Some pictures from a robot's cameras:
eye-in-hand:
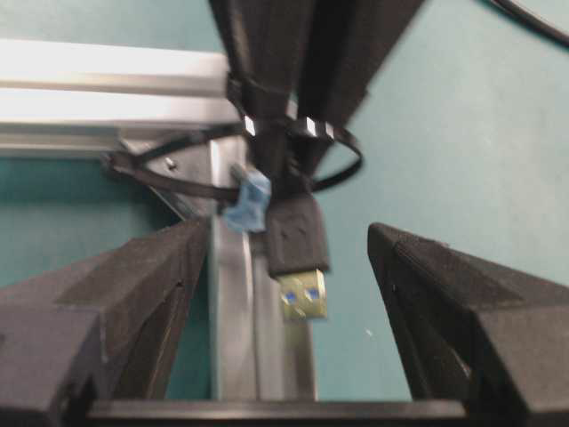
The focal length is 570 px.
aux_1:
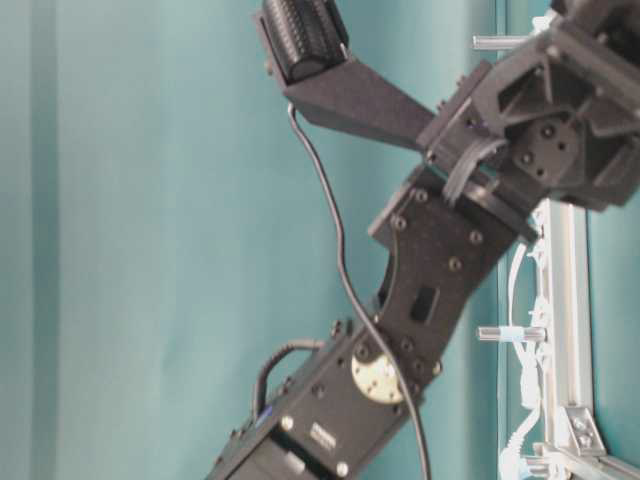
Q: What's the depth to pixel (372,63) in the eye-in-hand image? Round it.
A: I'd estimate 14 cm.
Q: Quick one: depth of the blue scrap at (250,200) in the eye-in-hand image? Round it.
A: Somewhere near 17 cm.
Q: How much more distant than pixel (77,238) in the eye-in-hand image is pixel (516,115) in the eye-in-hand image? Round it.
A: Close to 6 cm.
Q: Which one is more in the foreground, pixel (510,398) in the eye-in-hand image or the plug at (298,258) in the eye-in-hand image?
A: The closer one is pixel (510,398) in the eye-in-hand image.
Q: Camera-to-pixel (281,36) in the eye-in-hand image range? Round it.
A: 13 cm or so.
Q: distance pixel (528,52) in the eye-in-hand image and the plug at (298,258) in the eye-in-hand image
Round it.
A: It's about 19 cm.
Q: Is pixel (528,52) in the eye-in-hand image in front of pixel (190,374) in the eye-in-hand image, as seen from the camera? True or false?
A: False.
